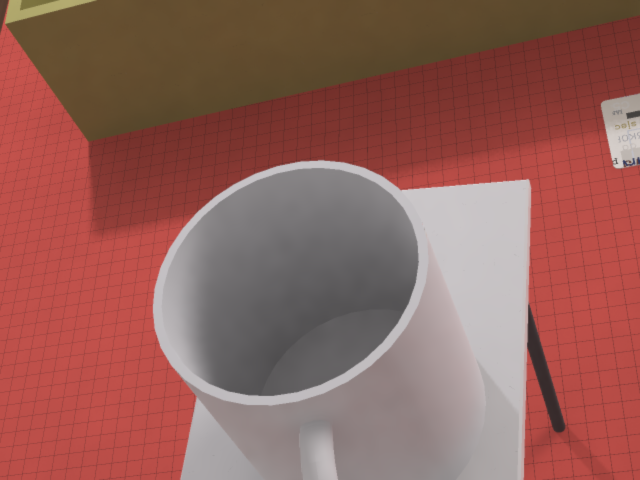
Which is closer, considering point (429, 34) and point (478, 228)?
point (478, 228)

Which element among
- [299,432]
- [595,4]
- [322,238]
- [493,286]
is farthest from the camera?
[595,4]

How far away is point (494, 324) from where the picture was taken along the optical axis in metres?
0.44

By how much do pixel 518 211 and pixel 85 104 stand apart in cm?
43.1

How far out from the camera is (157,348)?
72.1cm

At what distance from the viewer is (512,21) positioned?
0.76 m

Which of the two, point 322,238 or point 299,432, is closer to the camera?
point 299,432

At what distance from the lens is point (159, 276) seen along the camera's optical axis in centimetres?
37.9

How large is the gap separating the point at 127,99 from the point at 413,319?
0.51m

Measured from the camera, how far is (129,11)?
747 millimetres

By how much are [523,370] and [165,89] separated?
44.4 centimetres

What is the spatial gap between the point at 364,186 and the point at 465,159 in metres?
0.36

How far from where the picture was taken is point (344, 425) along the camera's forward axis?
1.154ft

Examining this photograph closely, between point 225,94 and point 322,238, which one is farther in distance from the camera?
point 225,94

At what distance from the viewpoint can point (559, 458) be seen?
1.983 feet

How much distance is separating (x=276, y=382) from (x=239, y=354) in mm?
27

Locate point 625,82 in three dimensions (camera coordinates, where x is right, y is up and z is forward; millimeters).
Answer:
(190, 98, 732)

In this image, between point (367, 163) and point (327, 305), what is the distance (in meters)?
0.32

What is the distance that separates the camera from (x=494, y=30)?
30.22 inches

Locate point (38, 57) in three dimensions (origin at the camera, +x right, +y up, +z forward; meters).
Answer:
(-0.186, 0.120, 0.778)

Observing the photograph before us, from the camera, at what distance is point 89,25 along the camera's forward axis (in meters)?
0.76

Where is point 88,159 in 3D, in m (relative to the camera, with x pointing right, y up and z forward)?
(-0.164, 0.057, 0.836)

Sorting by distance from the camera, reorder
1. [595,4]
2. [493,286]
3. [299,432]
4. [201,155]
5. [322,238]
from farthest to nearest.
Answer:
[201,155] > [595,4] > [493,286] > [322,238] > [299,432]
